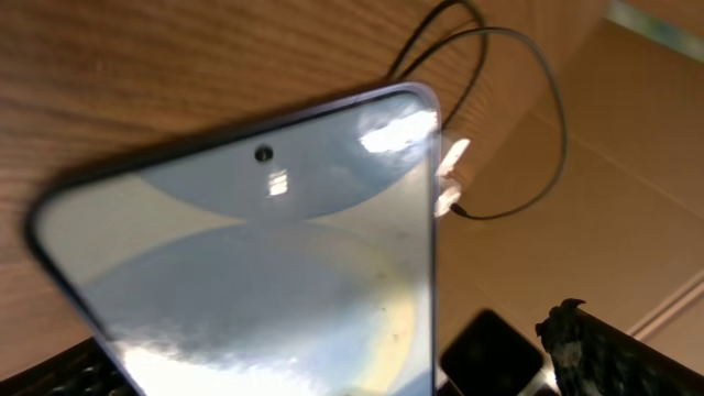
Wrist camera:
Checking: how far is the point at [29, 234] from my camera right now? approx. 15.1 centimeters
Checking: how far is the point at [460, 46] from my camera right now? approx. 32.8 centimeters
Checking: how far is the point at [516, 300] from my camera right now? approx. 81.4 centimeters
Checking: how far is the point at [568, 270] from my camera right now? approx. 75.9 centimeters
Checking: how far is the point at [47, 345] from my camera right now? approx. 20.1 centimeters
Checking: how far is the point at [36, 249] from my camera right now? approx. 15.7 centimeters
